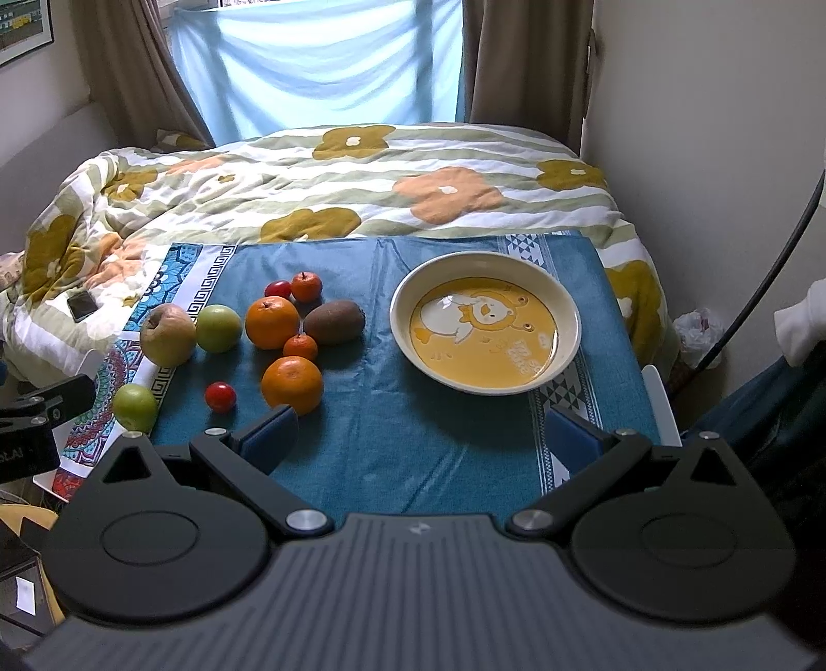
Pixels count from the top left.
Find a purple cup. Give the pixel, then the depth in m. Purple cup not visible
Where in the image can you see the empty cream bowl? [408, 300]
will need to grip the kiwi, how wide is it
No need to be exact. Approx. 0.05m
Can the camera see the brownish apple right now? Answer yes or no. Yes
